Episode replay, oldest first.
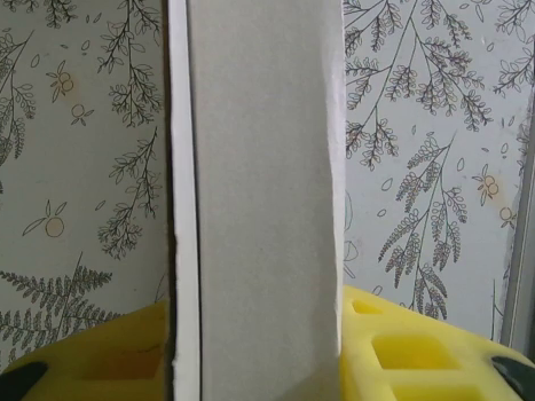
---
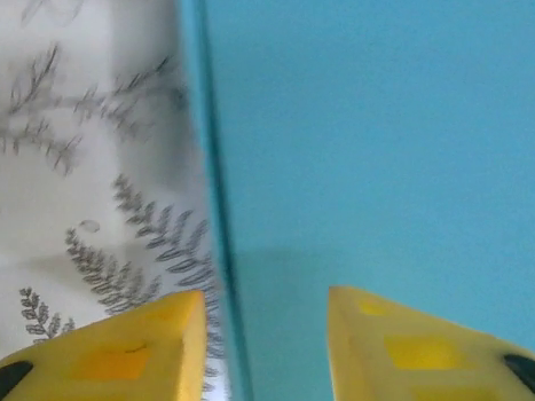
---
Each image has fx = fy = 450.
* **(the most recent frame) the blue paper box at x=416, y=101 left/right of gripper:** Right
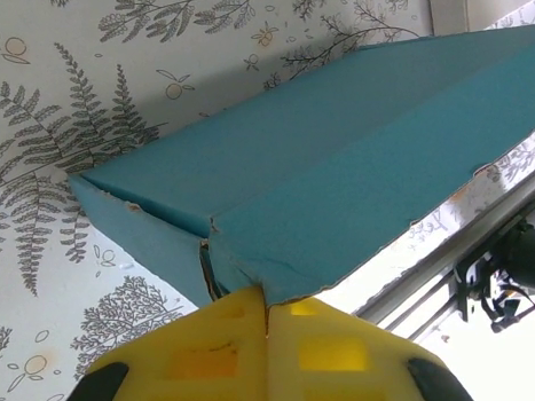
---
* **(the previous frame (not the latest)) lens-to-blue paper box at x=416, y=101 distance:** 0.11 m
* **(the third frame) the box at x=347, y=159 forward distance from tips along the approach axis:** 0.03 m
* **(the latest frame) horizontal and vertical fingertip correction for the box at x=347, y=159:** 0.02 m right, then 0.02 m up
